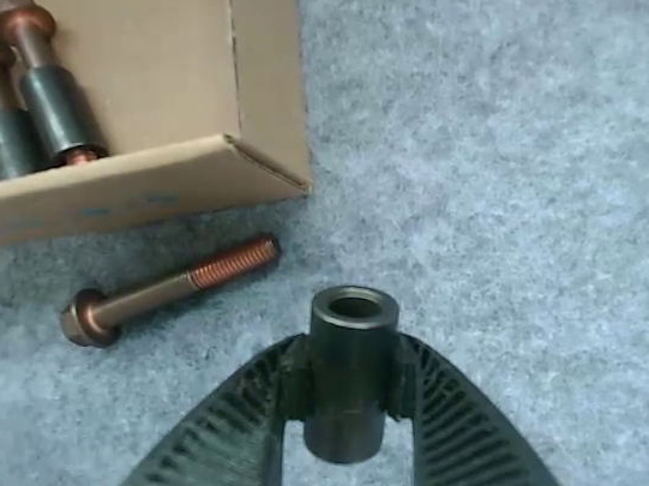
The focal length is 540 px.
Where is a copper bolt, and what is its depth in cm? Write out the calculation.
Location: (91, 318)
Edge pixels: (63, 328), (268, 264)
Apparent size = √((268 − 63)² + (328 − 264)²) = 215 px
Actual size ≈ 7.0 cm
Distance = focal length × actual size / apparent size = 540 × 7.0 / 215 = 17.6 cm
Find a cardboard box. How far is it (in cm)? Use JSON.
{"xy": [180, 47], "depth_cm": 19.3}
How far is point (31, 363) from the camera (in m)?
0.195
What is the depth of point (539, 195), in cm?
16.0
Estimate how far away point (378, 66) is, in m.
0.177
